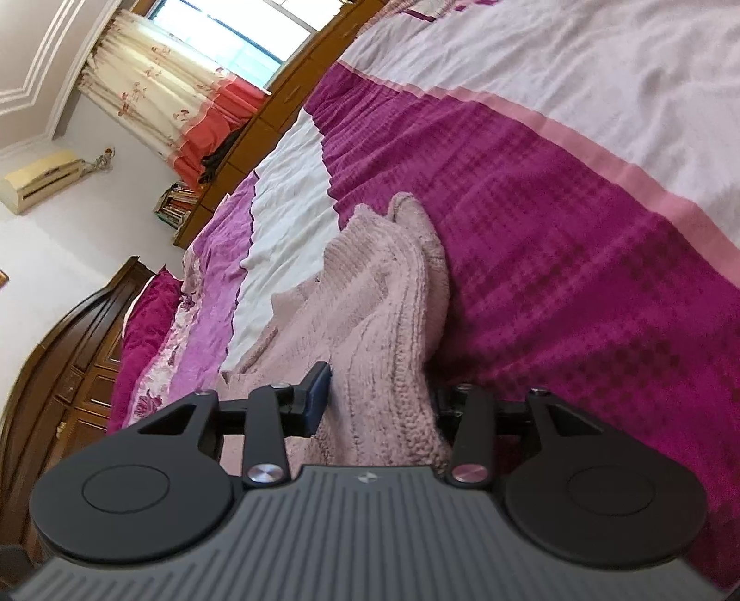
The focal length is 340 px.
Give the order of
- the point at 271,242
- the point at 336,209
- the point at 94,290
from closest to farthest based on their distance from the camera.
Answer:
the point at 336,209
the point at 271,242
the point at 94,290

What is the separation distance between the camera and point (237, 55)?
2198 millimetres

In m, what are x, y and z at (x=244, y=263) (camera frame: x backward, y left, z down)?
(-0.678, 0.254, -0.050)

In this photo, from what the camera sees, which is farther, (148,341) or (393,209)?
(148,341)

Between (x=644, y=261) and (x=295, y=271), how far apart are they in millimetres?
372

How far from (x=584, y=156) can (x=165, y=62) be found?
2.951 meters

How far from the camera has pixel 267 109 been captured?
2043 mm

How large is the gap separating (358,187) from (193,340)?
2.351ft

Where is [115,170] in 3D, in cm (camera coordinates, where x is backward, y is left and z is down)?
(-233.3, 225.5, -104.3)

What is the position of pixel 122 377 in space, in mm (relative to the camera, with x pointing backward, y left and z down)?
(-940, 850, 307)

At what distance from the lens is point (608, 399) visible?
88 millimetres

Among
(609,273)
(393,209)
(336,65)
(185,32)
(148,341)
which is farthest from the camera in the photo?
(185,32)

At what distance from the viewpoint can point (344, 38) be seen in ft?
6.079

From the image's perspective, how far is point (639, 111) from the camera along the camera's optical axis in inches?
4.49

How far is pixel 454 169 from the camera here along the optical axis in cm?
23.1

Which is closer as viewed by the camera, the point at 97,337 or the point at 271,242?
the point at 271,242

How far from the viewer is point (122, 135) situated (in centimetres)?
220.5

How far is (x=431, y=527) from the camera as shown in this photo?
4.3 centimetres

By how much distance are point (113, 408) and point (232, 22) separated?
283.1cm

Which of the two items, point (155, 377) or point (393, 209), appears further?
point (155, 377)

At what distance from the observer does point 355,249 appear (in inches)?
8.32

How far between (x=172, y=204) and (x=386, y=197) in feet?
9.111

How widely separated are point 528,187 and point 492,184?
1.10 inches
